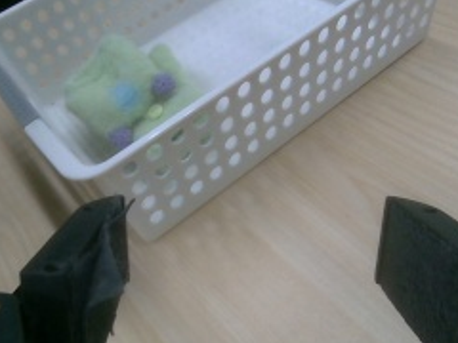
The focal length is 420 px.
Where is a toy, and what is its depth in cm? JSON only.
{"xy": [130, 88], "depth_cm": 27.3}
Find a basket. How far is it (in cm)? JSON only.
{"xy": [317, 31], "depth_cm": 22.7}
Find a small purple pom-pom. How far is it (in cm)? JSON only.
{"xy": [163, 84], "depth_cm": 27.5}
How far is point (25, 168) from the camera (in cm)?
32.9
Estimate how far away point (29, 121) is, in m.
0.225
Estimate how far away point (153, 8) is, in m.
0.379
